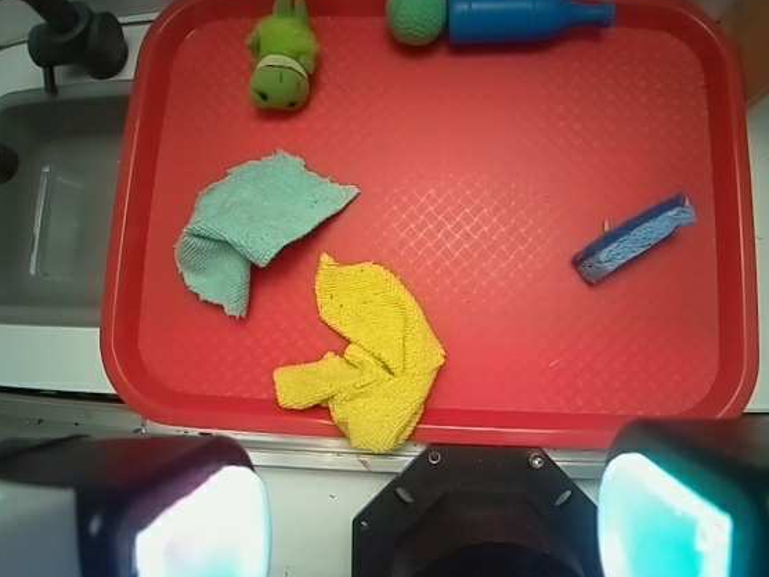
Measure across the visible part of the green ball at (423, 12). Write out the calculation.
True size ~ 3.8 cm
Endpoints: (386, 12), (446, 12)
Size in the image = 446 - 386 = 60 px
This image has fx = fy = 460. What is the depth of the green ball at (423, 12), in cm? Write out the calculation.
Distance = focal length * true size / size in the image = 460 * 3.8 / 60 = 29.1 cm
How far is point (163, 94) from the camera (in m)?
0.304
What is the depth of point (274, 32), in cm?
28.3
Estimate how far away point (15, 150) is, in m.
0.313
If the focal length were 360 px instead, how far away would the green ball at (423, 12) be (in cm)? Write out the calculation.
Distance = focal length * true size / size in the image = 360 * 3.8 / 60 = 22.8 cm
